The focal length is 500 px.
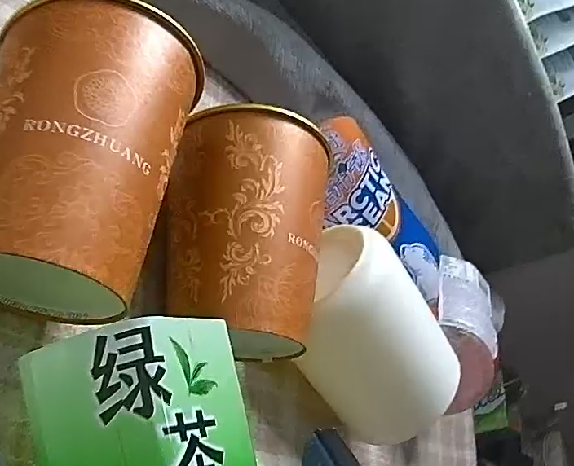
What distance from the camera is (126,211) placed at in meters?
0.118

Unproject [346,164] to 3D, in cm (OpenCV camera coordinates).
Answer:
(3.1, -3.6, 25.8)

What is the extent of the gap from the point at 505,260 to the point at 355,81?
0.316 metres

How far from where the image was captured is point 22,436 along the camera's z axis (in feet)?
0.391

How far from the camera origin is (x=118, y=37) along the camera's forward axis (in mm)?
127

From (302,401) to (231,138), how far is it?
0.457 ft

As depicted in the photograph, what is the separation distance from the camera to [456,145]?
1.364 feet

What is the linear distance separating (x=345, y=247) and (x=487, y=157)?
27.0 cm

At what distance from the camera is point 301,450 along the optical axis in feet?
0.756

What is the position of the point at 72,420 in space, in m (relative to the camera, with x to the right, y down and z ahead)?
(-0.046, 0.041, 0.097)

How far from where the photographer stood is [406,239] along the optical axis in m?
0.289

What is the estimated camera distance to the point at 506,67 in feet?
1.145

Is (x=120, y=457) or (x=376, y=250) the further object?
(x=376, y=250)

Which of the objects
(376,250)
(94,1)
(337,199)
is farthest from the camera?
(337,199)

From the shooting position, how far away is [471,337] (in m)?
0.300

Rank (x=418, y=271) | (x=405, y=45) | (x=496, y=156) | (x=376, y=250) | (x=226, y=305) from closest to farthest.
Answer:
(x=226, y=305) < (x=376, y=250) < (x=418, y=271) < (x=405, y=45) < (x=496, y=156)

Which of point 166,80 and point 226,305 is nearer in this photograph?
point 166,80

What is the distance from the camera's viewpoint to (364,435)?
24.0 cm

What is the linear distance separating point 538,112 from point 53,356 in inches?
16.26

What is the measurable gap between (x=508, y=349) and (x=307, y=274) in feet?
2.316

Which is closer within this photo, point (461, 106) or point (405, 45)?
point (405, 45)

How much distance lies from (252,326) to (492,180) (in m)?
0.370

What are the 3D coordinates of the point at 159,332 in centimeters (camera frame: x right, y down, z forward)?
(-2.7, 2.1, 10.2)
